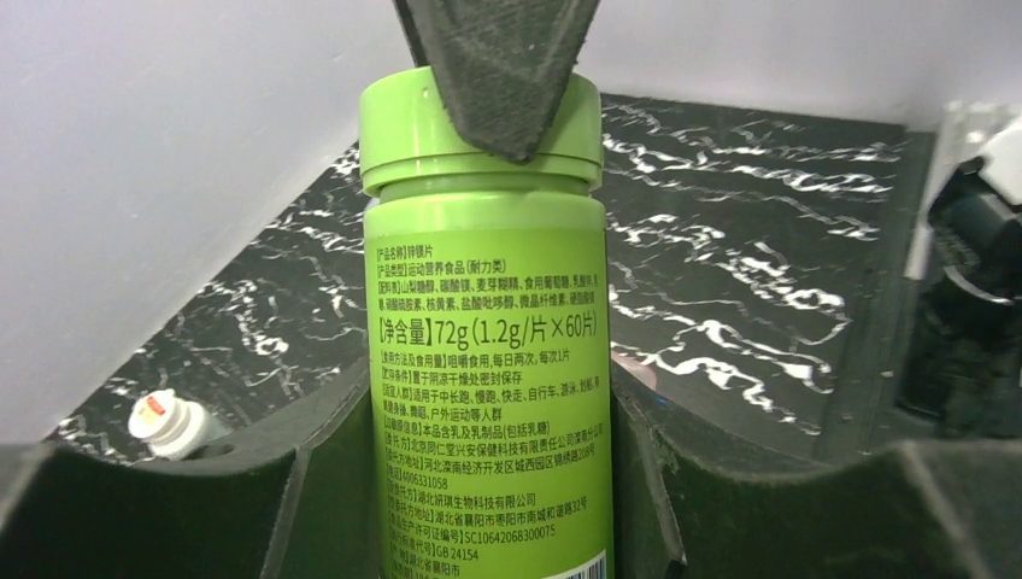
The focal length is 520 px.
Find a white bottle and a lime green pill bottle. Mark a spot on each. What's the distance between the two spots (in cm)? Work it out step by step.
White bottle: at (171, 422), depth ≈ 42.4 cm
Lime green pill bottle: at (483, 226), depth ≈ 8.5 cm
Gap in the image plane ≈ 29.2 cm
Depth gap = 42.4 − 8.5 = 33.9 cm
Distance = √(gap in the image plane² + depth gap²) = √(29.2² + 33.9²) = 44.7 cm
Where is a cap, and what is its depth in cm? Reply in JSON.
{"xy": [413, 147], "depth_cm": 8.7}
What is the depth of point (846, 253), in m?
0.484
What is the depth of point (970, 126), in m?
0.542
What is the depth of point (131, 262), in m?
0.618
